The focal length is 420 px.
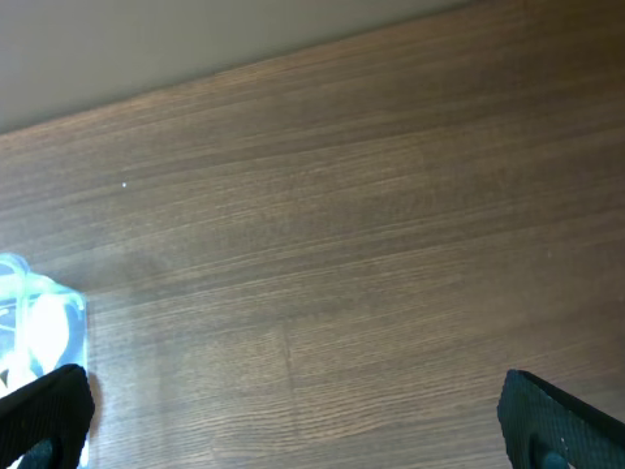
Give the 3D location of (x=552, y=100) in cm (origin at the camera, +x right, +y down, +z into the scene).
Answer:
(23.8, -13.2, 42.6)

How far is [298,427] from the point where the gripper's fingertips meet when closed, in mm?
286

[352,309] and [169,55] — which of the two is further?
[169,55]

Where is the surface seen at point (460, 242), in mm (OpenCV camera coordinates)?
(134, 8, 389)

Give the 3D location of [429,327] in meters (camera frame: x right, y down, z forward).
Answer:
(0.100, 0.080, 0.369)

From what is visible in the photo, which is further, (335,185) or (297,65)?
(297,65)

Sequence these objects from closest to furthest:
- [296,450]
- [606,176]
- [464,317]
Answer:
[296,450], [464,317], [606,176]

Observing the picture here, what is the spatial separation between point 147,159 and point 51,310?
0.17m

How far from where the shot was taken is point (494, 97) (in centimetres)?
43.2

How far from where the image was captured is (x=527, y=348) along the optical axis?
0.36 metres

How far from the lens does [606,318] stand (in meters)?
0.36

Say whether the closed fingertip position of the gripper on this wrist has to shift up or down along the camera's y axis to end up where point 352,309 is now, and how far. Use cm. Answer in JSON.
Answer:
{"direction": "down", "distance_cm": 3.2}

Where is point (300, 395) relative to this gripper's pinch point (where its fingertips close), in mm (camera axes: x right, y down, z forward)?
(-7, 102, 264)

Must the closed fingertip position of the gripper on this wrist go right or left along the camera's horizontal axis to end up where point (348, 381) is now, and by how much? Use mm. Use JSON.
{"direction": "right", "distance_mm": 34}

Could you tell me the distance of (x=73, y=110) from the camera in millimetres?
464

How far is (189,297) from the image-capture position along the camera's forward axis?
391 millimetres

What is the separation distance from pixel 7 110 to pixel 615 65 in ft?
2.09

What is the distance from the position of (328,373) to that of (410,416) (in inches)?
2.93

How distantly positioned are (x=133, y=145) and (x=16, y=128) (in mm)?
152

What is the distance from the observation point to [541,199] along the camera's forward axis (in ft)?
1.30

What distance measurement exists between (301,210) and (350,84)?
151 mm

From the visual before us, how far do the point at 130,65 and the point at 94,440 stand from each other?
0.36 m

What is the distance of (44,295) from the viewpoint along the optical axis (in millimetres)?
382

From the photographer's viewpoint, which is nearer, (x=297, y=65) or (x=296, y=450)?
(x=296, y=450)

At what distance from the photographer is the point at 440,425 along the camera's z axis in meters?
0.34

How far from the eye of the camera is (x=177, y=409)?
0.36 metres

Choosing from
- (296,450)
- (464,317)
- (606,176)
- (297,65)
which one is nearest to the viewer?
(296,450)
